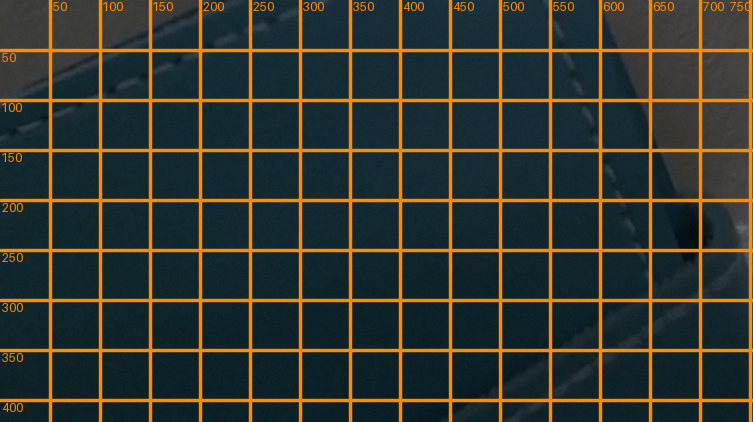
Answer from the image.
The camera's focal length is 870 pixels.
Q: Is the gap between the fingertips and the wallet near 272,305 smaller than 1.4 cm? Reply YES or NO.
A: NO
